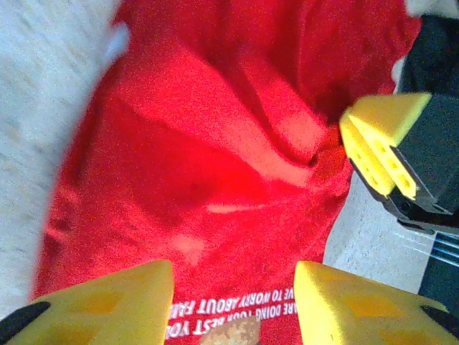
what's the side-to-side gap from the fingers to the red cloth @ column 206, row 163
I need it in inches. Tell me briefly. 0.6 inches to the left.
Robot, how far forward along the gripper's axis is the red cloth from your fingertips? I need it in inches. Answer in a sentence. The red cloth is 2.8 inches ahead.
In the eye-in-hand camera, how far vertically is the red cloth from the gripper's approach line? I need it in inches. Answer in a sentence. Jog 0.3 inches up.
